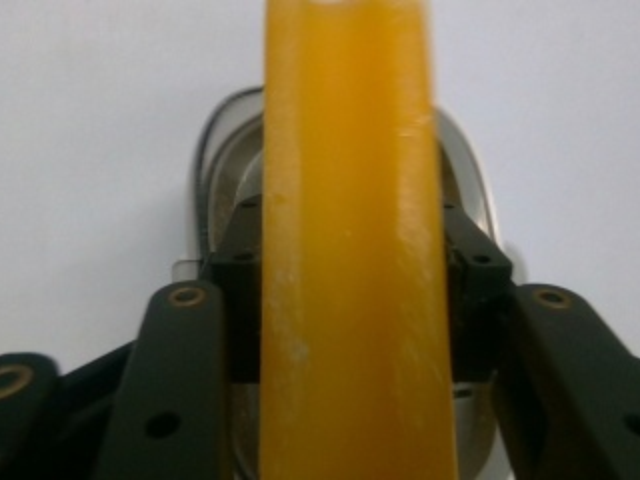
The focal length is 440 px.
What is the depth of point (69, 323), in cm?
15.2
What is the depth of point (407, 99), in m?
0.079
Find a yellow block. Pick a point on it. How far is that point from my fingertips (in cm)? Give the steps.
Where the fingertips would meet: at (335, 221), depth: about 10.8 cm
Yellow block: at (355, 371), depth: about 7.1 cm
Ahead = object depth - fingertip depth = 7.1 - 10.8 = -3.7 cm
Right of the fingertips: about 0.2 cm
Down from the fingertips: about 2.6 cm
Straight-line distance = sqrt(ahead^2 + right^2 + down^2) = sqrt((-3.7)^2 + 0.2^2 + 2.6^2) = 4.5 cm
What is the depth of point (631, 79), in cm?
21.5
